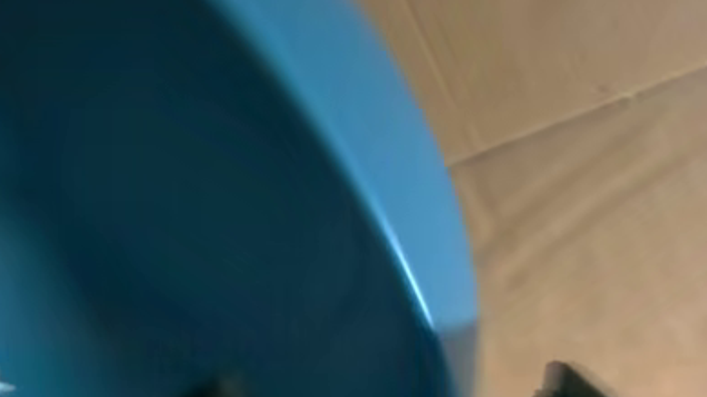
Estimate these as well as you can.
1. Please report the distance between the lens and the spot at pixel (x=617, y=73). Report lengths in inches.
14.7 in
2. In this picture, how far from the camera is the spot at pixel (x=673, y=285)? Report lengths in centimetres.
41.9 cm
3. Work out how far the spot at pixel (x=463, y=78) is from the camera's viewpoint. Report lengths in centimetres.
40.7 cm
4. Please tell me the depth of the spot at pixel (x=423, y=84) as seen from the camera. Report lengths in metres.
0.420 m
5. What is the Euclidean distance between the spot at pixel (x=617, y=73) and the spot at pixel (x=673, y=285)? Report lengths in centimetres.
16.5 cm
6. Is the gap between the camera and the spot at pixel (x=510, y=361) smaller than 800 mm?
yes
